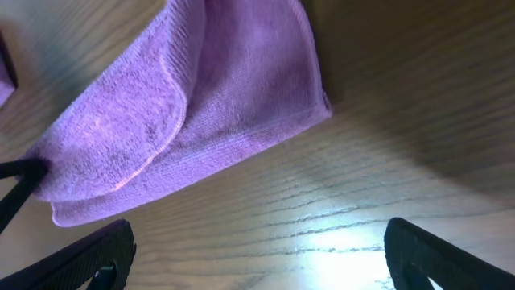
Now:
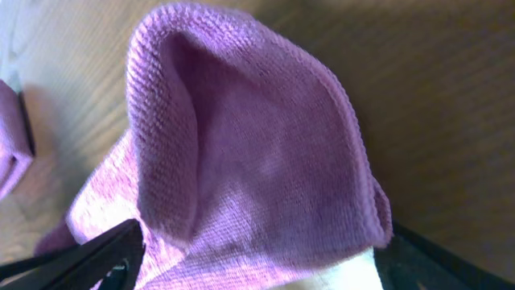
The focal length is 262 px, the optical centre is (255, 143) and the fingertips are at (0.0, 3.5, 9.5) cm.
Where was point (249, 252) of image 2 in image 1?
[235, 130]
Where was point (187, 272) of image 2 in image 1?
[182, 155]
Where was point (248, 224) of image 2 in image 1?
[232, 115]
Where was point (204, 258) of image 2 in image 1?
[196, 144]
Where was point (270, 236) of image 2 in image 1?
[251, 118]
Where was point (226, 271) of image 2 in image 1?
[216, 146]
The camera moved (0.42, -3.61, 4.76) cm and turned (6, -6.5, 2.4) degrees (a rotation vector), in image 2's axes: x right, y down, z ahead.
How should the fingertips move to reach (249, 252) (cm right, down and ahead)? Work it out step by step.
Match in image 1: (235, 130)
Lens distortion: small
Without the rotation = (235, 130) rotated by (-6, 6.5, -2.4) degrees = (265, 158)
Parallax in y = 158 - 252 = -94 px
Pixels from centre = 158 - 143 = 15 px
Depth = (focal length * move down - pixels from centre * move ahead) / parallax = (262 * (-3.61) - 15 * 4.76) / (-94) = (-945.82 - 71.4) / (-94) = -1017.22 / (-94) = 10.8 cm
Right of the camera = (x - centre x) * depth / focal length = (249 - 255) * 10.8 / 262 = -0.2 cm
Down from the camera = (y - centre y) * depth / focal length = (252 - 143) * 10.8 / 262 = 4.5 cm
Offset = (right, down, depth) - fingertips = (-0.2, 4.5, 10.8) - (0.0, 3.5, 9.5) = (-0.2, 1.0, 1.3) cm
Between the fingers? maybe
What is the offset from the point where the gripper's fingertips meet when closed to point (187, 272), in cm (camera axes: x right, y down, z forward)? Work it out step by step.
Match in image 1: (182, 155)
Lens distortion: small
Without the rotation = (182, 155) rotated by (-6, 6.5, -2.4) degrees = (214, 185)
Parallax in y = 185 - 272 = -87 px
Pixels from centre = 185 - 143 = 42 px
Depth = (focal length * move down - pixels from centre * move ahead) / parallax = (262 * (-3.61) - 42 * 4.76) / (-87) = (-945.82 - 199.92) / (-87) = -1145.74 / (-87) = 13.2 cm
Right of the camera = (x - centre x) * depth / focal length = (187 - 255) * 13.2 / 262 = -3.4 cm
Down from the camera = (y - centre y) * depth / focal length = (272 - 143) * 13.2 / 262 = 6.5 cm
Offset = (right, down, depth) - fingertips = (-3.4, 6.5, 13.2) - (0.0, 3.5, 9.5) = (-3.4, 3.0, 3.7) cm
Between the fingers? no
